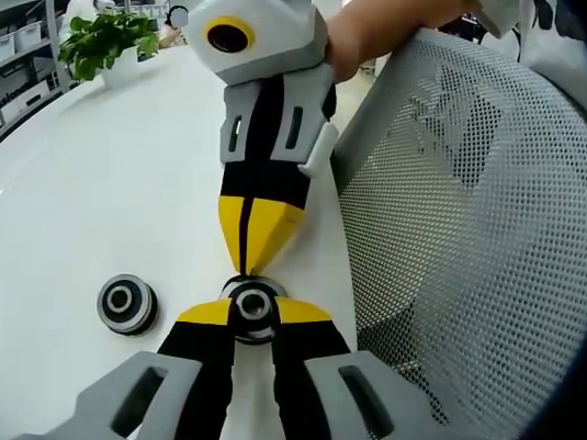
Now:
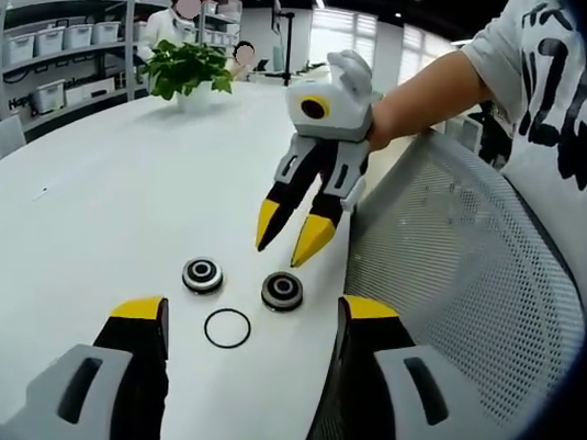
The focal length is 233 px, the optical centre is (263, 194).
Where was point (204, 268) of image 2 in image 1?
[123, 296]
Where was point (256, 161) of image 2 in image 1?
[190, 116]
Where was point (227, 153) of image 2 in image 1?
[155, 115]
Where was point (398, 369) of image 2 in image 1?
on the gripper
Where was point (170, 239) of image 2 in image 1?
[86, 252]
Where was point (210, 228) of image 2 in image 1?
[133, 222]
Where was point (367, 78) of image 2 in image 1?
moved
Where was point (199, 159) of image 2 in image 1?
[121, 132]
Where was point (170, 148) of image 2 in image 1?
[92, 130]
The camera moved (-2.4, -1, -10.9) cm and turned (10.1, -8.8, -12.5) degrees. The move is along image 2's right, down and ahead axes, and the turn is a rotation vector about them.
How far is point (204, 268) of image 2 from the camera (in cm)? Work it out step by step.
Match in image 1: (123, 296)
Lens distortion: too large to triangulate
Depth by eye ≈ 23.1 cm
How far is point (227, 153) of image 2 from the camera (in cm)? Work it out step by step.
Match in image 1: (155, 115)
Lens distortion: too large to triangulate
Depth by eye ≈ 52.9 cm
